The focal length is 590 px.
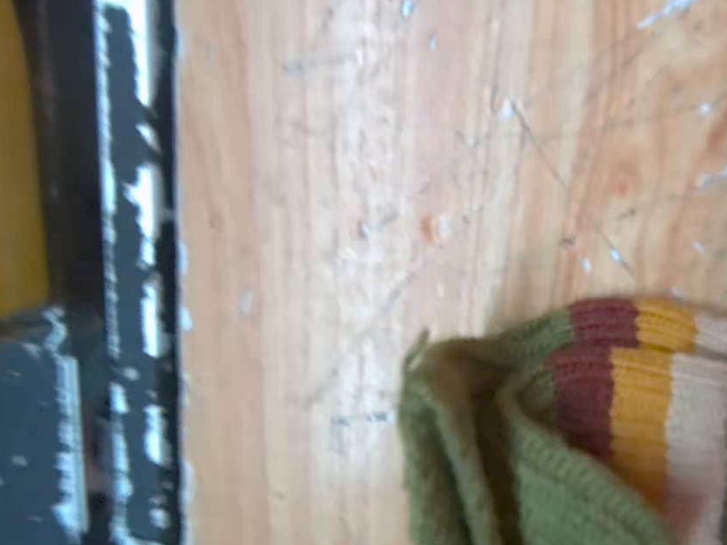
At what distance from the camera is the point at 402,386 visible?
0.097 meters

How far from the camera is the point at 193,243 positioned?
11.0cm

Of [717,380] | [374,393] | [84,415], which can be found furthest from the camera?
[84,415]

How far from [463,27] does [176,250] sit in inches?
2.46

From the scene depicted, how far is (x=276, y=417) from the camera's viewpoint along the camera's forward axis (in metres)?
0.110

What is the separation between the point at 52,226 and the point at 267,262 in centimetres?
4.3

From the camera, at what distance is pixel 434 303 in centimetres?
9.6

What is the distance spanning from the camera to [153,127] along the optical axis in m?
0.113

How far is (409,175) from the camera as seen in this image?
9.5 cm

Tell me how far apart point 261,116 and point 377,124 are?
1.9 cm

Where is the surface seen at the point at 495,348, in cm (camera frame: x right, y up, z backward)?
(2.1, -1.1, -9.2)

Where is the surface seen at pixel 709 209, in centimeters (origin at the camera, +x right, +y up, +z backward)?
(5.2, 0.9, -7.9)

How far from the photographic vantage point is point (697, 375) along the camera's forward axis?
7.7cm

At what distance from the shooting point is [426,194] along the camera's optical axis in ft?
0.309

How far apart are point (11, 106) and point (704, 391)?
0.119 meters

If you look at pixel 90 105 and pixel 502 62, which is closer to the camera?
pixel 502 62

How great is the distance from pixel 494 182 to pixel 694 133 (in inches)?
1.22

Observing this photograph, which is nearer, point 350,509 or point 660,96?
point 660,96

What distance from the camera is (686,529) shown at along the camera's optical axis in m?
0.080

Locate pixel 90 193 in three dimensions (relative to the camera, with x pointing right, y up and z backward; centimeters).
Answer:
(-4.6, 1.3, -11.9)

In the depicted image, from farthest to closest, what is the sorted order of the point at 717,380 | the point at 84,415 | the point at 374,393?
the point at 84,415
the point at 374,393
the point at 717,380

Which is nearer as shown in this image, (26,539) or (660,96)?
(660,96)
